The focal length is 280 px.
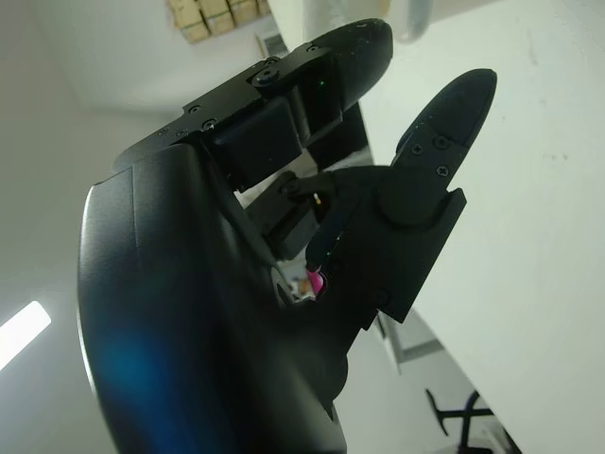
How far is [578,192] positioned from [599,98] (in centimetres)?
7.0

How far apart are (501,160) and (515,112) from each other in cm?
5.2

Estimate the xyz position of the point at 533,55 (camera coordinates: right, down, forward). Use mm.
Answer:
(166, -115, 191)

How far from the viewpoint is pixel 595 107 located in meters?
0.166

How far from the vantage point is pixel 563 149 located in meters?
0.199

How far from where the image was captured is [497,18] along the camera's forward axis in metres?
0.206

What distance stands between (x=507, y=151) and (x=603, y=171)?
83 millimetres

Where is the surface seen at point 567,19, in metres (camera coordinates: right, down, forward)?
(0.163, -0.120, 0.159)

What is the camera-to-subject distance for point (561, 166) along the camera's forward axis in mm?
206

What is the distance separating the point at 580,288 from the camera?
9.08 inches

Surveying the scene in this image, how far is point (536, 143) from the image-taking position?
0.220 meters

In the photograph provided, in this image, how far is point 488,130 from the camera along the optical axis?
266 millimetres

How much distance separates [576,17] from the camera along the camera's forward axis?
0.504 feet

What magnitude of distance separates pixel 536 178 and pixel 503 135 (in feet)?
0.153

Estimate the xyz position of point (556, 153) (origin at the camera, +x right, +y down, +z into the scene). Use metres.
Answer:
(0.195, -0.049, 0.206)

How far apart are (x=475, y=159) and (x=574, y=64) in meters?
0.141

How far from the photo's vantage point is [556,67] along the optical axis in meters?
0.179
